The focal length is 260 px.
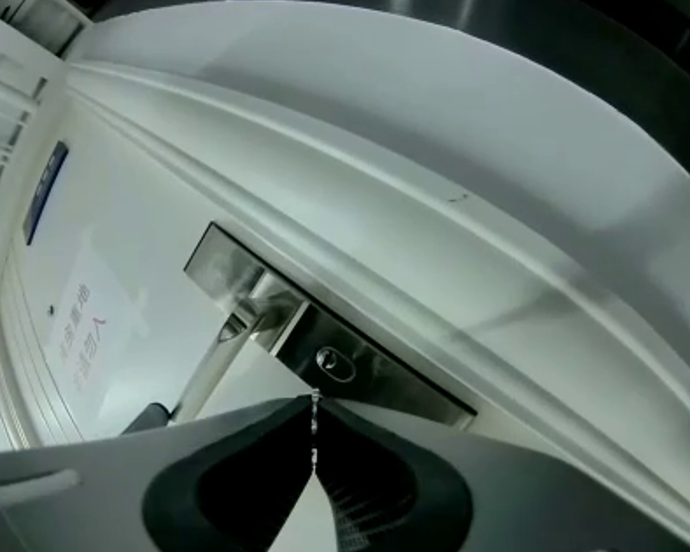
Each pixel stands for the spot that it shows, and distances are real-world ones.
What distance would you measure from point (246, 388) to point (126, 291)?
9.69 inches

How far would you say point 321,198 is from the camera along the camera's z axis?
21.4 cm

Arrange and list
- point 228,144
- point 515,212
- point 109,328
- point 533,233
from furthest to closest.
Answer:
1. point 109,328
2. point 228,144
3. point 515,212
4. point 533,233

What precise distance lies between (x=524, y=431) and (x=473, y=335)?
110 millimetres

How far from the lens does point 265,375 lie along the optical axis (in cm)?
25.4

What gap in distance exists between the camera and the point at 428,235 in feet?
0.614

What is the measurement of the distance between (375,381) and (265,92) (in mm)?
315

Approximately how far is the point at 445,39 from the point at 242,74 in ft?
0.770

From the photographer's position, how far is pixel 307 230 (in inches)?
8.74

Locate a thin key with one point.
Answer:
(314, 426)

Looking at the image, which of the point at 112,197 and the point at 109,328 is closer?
the point at 109,328

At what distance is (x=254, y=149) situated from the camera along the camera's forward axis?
0.232 m

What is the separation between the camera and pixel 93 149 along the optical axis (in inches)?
15.48

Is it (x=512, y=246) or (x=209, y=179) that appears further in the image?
(x=209, y=179)

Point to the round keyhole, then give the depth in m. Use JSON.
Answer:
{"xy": [330, 358], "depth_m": 0.226}

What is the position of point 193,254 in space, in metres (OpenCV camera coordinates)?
(-0.183, -0.026, 0.289)

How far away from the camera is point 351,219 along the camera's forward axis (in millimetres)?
208

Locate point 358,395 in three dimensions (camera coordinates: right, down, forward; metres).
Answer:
(0.013, 0.102, 0.218)

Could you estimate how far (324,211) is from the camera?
21.4 cm
